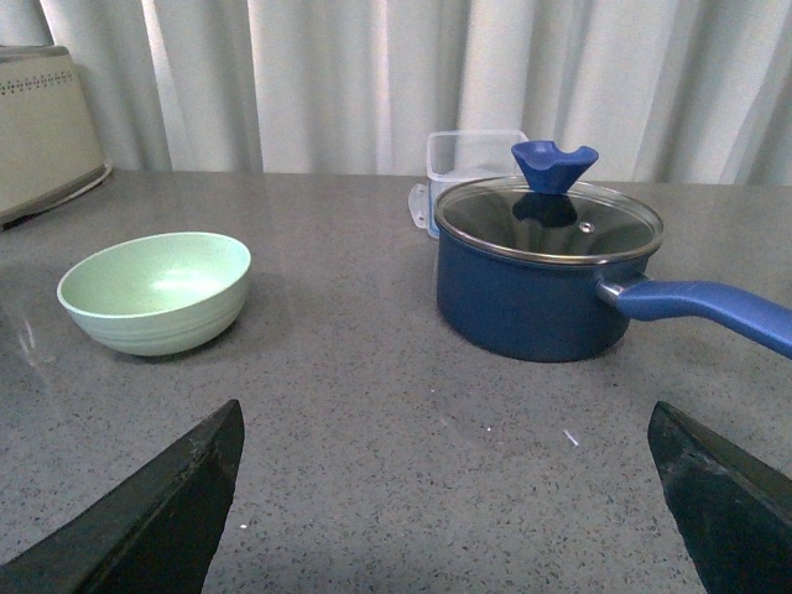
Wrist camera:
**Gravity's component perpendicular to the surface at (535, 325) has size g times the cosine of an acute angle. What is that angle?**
85°.

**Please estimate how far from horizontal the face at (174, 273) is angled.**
63°.

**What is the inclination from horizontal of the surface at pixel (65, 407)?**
0°.

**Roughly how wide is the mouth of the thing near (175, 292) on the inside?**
13 cm.

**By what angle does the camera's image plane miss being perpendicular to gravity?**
60°.

